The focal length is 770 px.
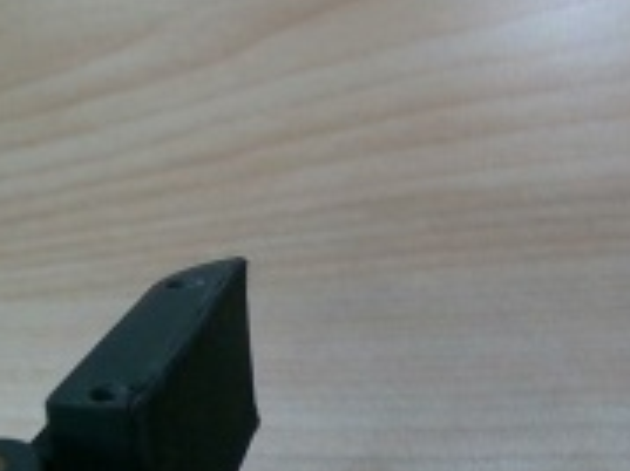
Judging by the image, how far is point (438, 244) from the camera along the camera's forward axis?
0.140m

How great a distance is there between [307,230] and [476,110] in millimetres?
43

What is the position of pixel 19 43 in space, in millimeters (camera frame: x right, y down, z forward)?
(-75, -50, 214)

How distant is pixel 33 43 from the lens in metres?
0.212

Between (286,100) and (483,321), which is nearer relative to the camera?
(483,321)

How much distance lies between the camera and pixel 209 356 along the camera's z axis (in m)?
0.087

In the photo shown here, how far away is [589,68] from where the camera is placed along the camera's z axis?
6.08 inches

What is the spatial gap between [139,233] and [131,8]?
7.7 cm

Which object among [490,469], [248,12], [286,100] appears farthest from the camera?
[248,12]

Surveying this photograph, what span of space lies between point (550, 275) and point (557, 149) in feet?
0.096

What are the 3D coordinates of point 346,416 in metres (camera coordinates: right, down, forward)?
(0.006, 0.030, 0.125)

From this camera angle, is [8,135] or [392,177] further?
[8,135]

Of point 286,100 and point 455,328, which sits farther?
point 286,100

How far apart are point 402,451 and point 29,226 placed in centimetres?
9.7

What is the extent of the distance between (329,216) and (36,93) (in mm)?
90

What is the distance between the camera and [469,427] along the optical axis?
11.8 centimetres

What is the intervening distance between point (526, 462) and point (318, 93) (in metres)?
0.095

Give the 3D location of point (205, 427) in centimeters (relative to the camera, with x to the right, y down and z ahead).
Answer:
(-1.1, 2.1, 8.5)

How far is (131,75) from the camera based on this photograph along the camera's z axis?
0.193 metres

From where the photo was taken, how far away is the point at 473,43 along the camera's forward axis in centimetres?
16.8

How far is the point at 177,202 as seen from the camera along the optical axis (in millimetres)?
164

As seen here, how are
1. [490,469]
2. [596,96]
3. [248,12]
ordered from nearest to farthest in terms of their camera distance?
[490,469] → [596,96] → [248,12]

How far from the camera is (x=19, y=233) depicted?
0.563ft
